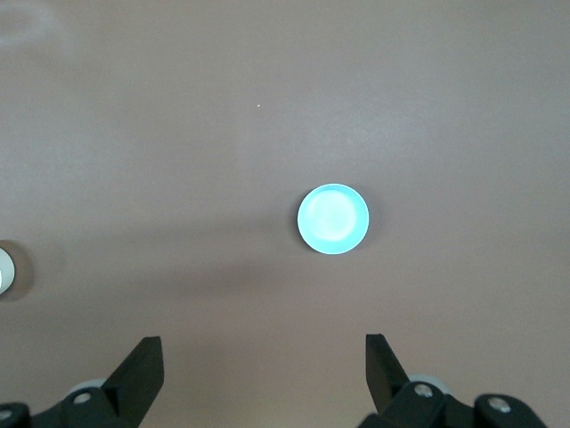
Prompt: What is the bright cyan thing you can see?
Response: A glowing round disc

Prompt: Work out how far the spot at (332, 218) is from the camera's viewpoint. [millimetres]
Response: 612

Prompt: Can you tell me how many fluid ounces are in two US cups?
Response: There are 16 US fluid ounces in two US cups.

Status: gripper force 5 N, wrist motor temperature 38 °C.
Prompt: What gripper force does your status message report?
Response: The reported gripper force is 5 N.

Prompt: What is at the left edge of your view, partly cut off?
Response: It is a round white object, only part of which is in view.

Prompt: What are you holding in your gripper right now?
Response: Nothing

